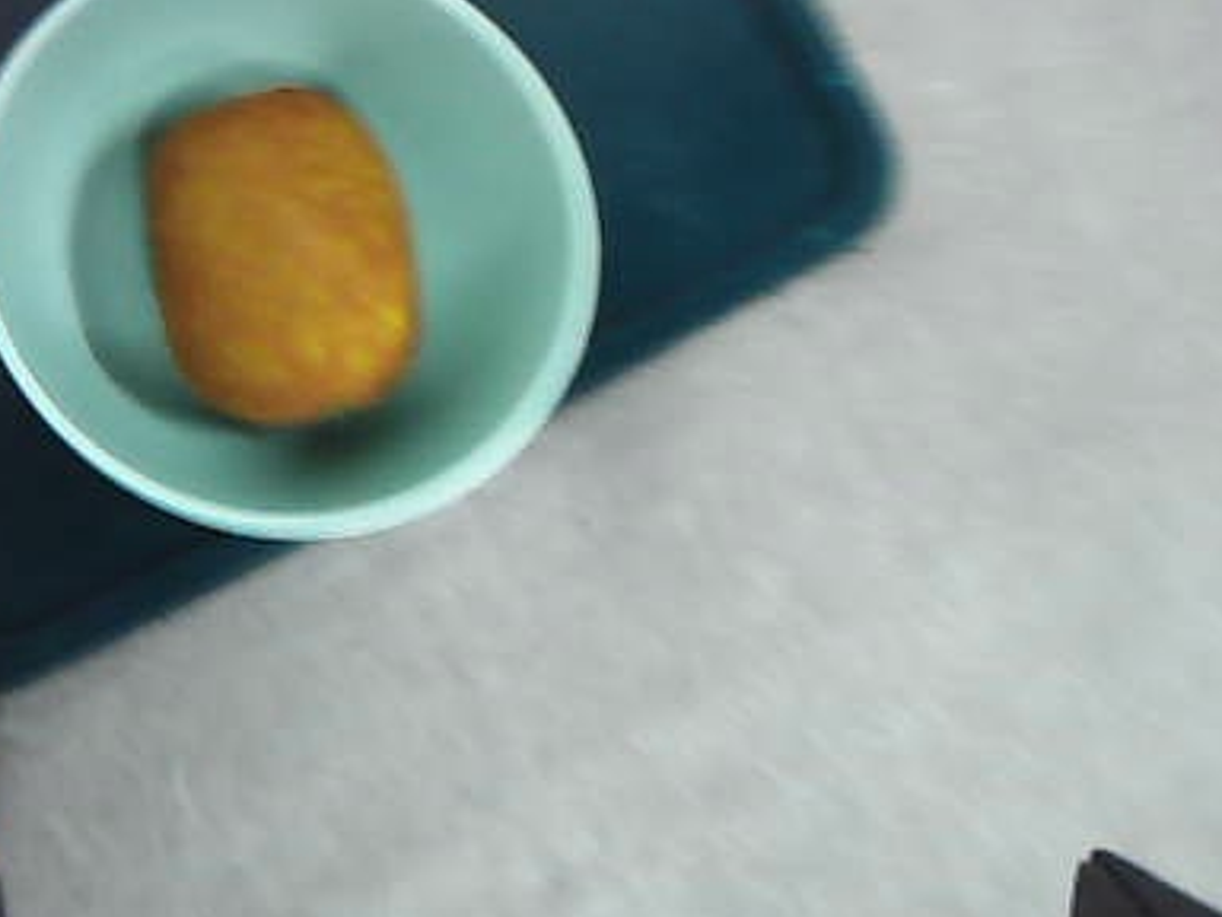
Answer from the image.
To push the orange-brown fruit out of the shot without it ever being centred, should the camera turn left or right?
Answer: Right
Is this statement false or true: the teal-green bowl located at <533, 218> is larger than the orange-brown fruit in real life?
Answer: True
